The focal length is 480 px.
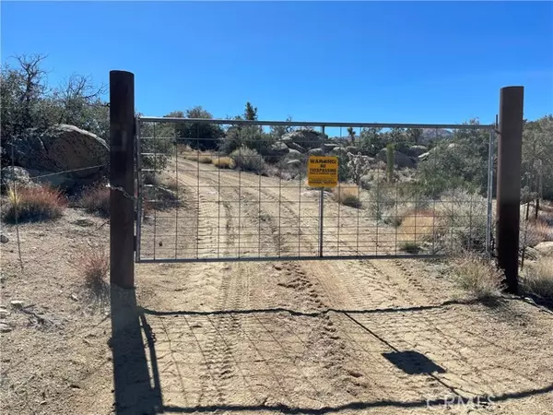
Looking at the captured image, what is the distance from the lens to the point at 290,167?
18734 mm

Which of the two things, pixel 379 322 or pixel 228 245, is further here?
pixel 228 245

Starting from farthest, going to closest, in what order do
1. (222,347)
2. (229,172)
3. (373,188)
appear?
(229,172), (373,188), (222,347)

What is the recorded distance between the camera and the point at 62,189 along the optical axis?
11.7 metres

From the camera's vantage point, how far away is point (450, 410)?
3.67 m

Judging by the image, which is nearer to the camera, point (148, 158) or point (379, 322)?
point (379, 322)

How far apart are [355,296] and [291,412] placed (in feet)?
9.64

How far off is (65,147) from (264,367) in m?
10.7

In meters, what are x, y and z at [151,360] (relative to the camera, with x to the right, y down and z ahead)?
(-1.14, 1.40, 4.42)

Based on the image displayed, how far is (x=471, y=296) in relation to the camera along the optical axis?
6359mm

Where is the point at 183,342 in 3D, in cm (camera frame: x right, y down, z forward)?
(-92, 135, 482)

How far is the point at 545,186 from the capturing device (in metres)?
19.7

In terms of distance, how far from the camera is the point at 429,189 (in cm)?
1371

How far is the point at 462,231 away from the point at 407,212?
116 inches

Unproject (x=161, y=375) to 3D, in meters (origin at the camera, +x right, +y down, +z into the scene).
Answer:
(-0.98, 1.44, 4.14)

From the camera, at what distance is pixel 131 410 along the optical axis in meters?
3.61

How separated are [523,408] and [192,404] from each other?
2583 mm

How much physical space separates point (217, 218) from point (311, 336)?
721 centimetres

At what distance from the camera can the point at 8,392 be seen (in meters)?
3.74

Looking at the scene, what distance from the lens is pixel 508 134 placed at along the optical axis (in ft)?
21.6

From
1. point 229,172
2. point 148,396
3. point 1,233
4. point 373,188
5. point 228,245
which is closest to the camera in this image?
point 148,396

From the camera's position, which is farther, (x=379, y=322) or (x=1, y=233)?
(x=1, y=233)

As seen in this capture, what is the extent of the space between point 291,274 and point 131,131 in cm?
316
